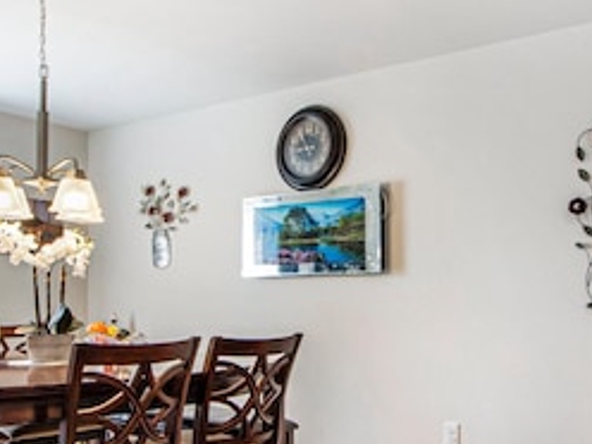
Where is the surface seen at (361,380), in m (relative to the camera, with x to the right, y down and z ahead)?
(0.36, 0.86, 3.87)

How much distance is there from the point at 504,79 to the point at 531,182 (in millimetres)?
516

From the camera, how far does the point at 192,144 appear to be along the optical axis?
15.8 ft

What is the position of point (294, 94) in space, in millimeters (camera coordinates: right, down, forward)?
(4, -723, 4297)

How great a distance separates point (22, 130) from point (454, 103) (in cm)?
304

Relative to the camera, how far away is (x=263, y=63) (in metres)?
3.89

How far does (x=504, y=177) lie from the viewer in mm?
3435

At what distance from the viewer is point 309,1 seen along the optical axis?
10.2ft

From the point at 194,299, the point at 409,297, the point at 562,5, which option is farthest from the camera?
the point at 194,299

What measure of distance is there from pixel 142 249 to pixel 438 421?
2446mm

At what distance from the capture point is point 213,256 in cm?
460

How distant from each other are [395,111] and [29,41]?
1829mm

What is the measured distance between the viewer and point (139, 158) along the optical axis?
5.15m

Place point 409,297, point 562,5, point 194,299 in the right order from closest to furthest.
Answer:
point 562,5
point 409,297
point 194,299

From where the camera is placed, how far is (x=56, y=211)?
2.89 meters

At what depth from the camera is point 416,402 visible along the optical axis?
3642 mm

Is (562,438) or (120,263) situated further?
(120,263)

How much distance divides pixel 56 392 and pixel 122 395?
18 centimetres

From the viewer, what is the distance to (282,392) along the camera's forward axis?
273cm

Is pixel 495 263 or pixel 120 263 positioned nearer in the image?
pixel 495 263

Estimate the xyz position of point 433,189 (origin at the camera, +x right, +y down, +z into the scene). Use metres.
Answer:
(0.70, -0.15, 3.68)

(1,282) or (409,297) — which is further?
(1,282)

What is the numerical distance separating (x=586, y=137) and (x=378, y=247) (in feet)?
3.80
